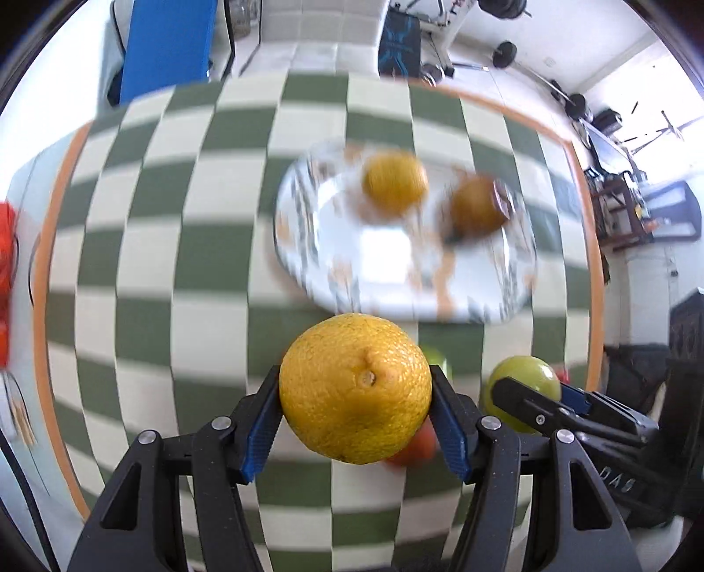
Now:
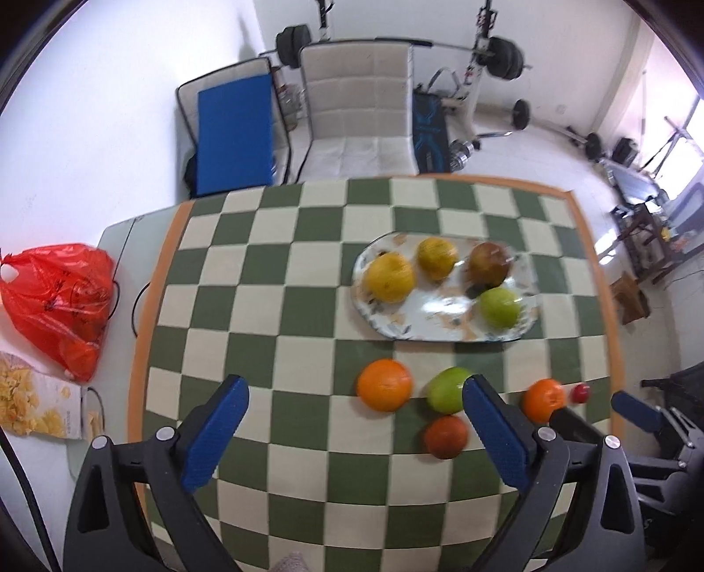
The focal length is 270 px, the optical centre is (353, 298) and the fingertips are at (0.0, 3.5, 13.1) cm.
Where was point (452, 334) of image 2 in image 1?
[422, 298]
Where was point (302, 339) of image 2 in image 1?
[205, 297]
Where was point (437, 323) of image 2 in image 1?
[400, 281]
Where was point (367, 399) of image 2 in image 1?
[297, 388]
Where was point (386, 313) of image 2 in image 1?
[320, 260]
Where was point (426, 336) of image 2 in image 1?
[382, 298]
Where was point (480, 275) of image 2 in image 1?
[468, 220]
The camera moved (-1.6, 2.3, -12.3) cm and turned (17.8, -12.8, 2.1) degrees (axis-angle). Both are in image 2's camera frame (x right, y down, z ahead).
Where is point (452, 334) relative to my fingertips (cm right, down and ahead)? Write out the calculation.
Same point in image 1: (422, 298)
Lens distortion: small
With the camera's turn undone = (422, 298) rotated by (-17.8, 12.8, -2.1) degrees = (499, 385)
Disparity in y = 385 − 334 = 51 px
Pixels from centre = 385 − 298 = 87 px
Depth = (focal length × move down − pixels from centre × move ahead) ÷ disparity = (270 × 2.3 − 87 × (-12.3)) ÷ 51 = (621 − (-1070.1)) ÷ 51 = 1691.1 ÷ 51 = 33.2 cm
Right of the camera ≈ 12.9 cm
Down from the camera ≈ 4.6 cm
From the fingertips = (right, down, depth) − fingertips = (12.9, 4.6, 33.2) − (0.0, 3.5, 13.1) = (12.9, 1.1, 20.1) cm
If I closed now, would that point be between the fingertips? no
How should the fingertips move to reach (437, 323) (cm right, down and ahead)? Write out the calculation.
Same point in image 1: (400, 281)
Lens distortion: small
With the camera's turn undone = (400, 281) rotated by (-17.8, 12.8, -2.1) degrees = (470, 365)
Disparity in y = 365 − 323 = 42 px
Pixels from centre = 365 − 298 = 67 px
Depth = (focal length × move down − pixels from centre × move ahead) ÷ disparity = (270 × 2.3 − 67 × (-12.3)) ÷ 42 = (621 − (-824.1)) ÷ 42 = 1445.1 ÷ 42 = 34.4 cm
Right of the camera ≈ 11.1 cm
Down from the camera ≈ 3.3 cm
From the fingertips = (right, down, depth) − fingertips = (11.1, 3.3, 34.4) − (0.0, 3.5, 13.1) = (11.1, -0.2, 21.3) cm
If I closed now, would that point be between the fingertips? no
